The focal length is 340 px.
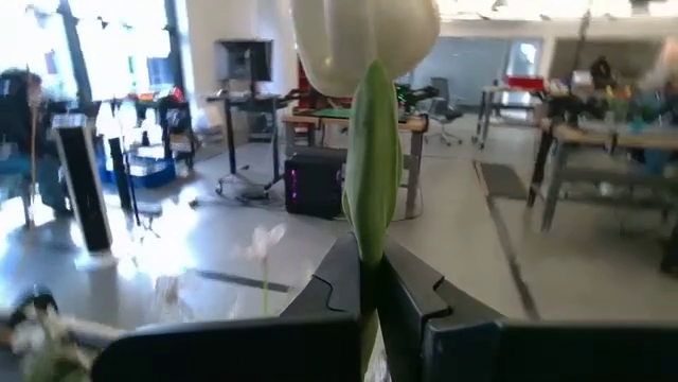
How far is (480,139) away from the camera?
18.717 feet

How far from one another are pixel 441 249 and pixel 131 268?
2362 mm

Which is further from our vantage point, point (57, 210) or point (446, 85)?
point (446, 85)

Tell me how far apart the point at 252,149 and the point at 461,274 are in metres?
3.600

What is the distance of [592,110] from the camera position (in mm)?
3382

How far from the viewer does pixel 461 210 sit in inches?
146.53

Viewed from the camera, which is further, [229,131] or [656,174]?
[229,131]

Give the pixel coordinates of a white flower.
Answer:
(364,42)

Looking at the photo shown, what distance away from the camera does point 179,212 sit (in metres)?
3.304

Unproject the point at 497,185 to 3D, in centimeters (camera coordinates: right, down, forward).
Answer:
(197.7, -7.9, 447.2)

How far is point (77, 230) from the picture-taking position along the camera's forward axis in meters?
2.820

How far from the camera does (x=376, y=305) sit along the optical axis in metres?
0.093

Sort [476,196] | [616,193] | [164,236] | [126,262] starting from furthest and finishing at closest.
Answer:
[476,196], [616,193], [164,236], [126,262]

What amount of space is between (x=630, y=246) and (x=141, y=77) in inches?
215.45

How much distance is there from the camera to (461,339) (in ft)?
0.160

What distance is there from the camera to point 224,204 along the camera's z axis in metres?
3.556

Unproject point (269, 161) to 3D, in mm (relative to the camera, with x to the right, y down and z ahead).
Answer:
(-1022, -394, 4618)

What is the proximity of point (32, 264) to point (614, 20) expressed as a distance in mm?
5626
